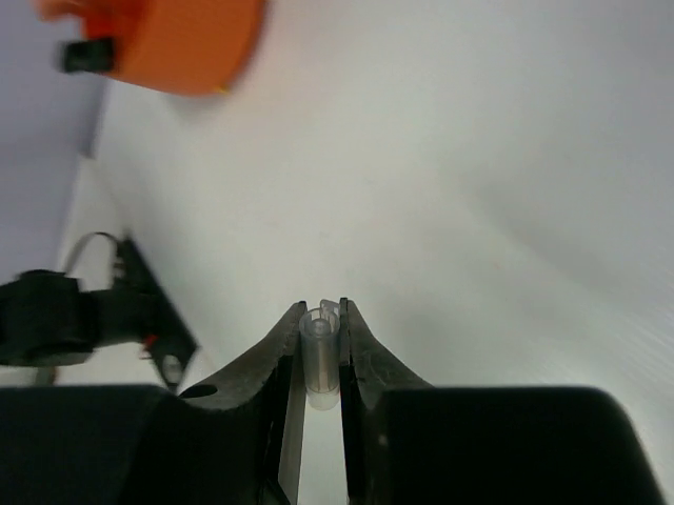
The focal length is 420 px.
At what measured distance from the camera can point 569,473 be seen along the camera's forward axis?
30mm

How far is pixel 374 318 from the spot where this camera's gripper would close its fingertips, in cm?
14.0

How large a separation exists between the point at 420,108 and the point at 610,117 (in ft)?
0.342

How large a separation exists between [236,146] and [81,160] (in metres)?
0.361

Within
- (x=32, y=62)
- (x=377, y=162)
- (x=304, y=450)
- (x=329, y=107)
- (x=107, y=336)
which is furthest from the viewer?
(x=32, y=62)

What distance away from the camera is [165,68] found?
1.006 feet

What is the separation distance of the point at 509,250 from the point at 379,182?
0.320 ft

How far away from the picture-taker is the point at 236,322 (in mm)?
395

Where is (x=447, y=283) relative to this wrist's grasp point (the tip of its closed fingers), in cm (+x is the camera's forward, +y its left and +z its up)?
(9.7, -6.9, 0.3)

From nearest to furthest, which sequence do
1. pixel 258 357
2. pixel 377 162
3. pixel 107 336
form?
pixel 258 357
pixel 377 162
pixel 107 336

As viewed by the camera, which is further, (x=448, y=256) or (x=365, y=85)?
(x=365, y=85)

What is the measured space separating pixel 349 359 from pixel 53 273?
41.5cm

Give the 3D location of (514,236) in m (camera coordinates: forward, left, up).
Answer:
(0.220, -0.093, 0.010)

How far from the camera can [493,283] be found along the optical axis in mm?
228

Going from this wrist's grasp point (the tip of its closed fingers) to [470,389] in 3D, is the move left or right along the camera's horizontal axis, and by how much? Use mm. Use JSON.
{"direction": "right", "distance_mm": 16}

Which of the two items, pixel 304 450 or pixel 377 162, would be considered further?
pixel 304 450

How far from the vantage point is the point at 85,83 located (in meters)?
0.547

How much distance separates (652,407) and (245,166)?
336 mm

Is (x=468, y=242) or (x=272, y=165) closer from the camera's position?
(x=468, y=242)

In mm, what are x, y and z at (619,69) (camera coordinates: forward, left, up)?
(186, -127, 84)

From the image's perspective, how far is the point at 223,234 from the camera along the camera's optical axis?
0.409 meters

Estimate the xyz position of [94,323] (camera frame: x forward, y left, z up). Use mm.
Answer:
(398, 236, -66)

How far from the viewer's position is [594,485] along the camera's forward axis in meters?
0.029

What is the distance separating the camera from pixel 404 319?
26.7 cm

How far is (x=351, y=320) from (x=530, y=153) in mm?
151

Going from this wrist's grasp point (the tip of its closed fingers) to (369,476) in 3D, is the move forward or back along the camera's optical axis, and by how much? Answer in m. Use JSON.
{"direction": "back", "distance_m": 0.096}

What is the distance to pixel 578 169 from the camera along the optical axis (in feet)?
0.651
